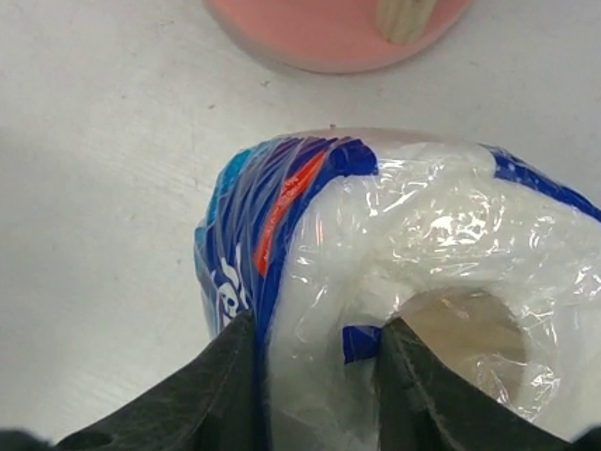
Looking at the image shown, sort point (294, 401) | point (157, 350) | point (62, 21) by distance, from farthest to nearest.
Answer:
point (62, 21) → point (157, 350) → point (294, 401)

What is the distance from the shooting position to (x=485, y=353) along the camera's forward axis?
0.15 metres

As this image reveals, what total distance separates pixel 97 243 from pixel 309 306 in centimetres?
25.2

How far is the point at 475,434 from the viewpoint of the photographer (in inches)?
2.91

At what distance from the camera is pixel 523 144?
35.3 centimetres

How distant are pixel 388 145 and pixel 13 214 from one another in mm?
285

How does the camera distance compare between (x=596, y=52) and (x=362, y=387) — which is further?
(x=596, y=52)

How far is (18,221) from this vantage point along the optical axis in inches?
13.98

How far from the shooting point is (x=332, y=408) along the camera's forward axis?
13.0 cm

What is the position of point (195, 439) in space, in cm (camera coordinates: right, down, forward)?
(-1.3, 2.6, 7.4)

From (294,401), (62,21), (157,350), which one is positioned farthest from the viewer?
(62,21)

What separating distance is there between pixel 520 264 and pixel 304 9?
238 mm

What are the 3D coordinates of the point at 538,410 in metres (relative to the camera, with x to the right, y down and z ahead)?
(0.059, 0.046, 0.145)

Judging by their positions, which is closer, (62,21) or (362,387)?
(362,387)

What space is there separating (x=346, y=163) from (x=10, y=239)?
0.28 metres

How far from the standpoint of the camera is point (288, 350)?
0.13 meters

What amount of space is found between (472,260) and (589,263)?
34 mm

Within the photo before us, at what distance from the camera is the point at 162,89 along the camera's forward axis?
0.36 metres

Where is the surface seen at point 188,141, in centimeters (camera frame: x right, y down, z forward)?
(-6.4, -4.8, 35.9)

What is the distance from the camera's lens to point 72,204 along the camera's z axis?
356 mm

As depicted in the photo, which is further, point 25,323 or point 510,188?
point 25,323

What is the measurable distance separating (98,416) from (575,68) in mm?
341

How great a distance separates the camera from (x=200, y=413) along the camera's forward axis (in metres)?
0.08
